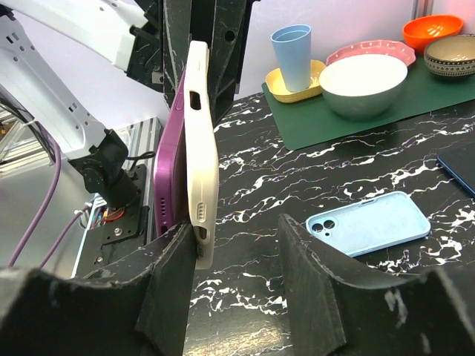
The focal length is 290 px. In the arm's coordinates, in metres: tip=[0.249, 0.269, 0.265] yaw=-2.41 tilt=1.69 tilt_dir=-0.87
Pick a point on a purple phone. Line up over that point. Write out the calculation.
Purple phone: at (171, 157)
Where the gripper would land: (236, 219)
Gap right in the image: about -0.011 m
Gap up in the image: about -0.013 m (measured in the arm's xy plane; from this camera angle, the point appears above the landing spot)
Image right, in the arm's axes = (cos(yaw), sin(yaw)) = (cos(-2.41), sin(-2.41)) = (-0.744, -0.668)
Image up, in the arm's axes = (-sin(yaw), cos(yaw)) = (0.668, -0.744)
Move = gap right * image right + gap up * image up = -0.011 * (-0.744, -0.668) + (-0.013) * (0.668, -0.744) = (-0.001, 0.017) m
Target = tip + move = (0.249, 0.269) + (-0.001, 0.017) = (0.248, 0.286) m
Distance to move = sqrt((-0.001)^2 + 0.017^2) = 0.017 m
Lined up before the move (within 0.02 m)? 0.017 < 0.02, so yes
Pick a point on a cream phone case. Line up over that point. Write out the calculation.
Cream phone case: at (202, 152)
Where the gripper would land: (236, 219)
Gap right in the image: about -0.001 m
Gap up in the image: about -0.010 m (measured in the arm's xy plane; from this camera angle, the point appears above the landing spot)
Image right, in the arm's axes = (cos(yaw), sin(yaw)) = (cos(-2.41), sin(-2.41)) = (-0.744, -0.668)
Image up, in the arm's axes = (-sin(yaw), cos(yaw)) = (0.668, -0.744)
Move = gap right * image right + gap up * image up = -0.001 * (-0.744, -0.668) + (-0.010) * (0.668, -0.744) = (-0.006, 0.008) m
Target = tip + move = (0.249, 0.269) + (-0.006, 0.008) = (0.243, 0.277) m
Distance to move = sqrt((-0.006)^2 + 0.008^2) = 0.010 m
Lined up before the move (within 0.02 m)? 0.010 < 0.02, so yes
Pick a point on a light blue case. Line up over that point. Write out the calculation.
Light blue case: at (387, 220)
Where the gripper would land: (236, 219)
Gap right in the image: about 0.155 m
Gap up in the image: about 0.161 m
Image right, in the arm's axes = (cos(yaw), sin(yaw)) = (cos(-2.41), sin(-2.41)) = (-0.744, -0.668)
Image up, in the arm's axes = (-sin(yaw), cos(yaw)) = (0.668, -0.744)
Move = gap right * image right + gap up * image up = 0.155 * (-0.744, -0.668) + 0.161 * (0.668, -0.744) = (-0.008, -0.223) m
Target = tip + move = (0.249, 0.269) + (-0.008, -0.223) = (0.241, 0.046) m
Distance to move = sqrt((-0.008)^2 + (-0.223)^2) = 0.223 m
Lined up before the move (within 0.02 m)? 0.223 >= 0.02, so no
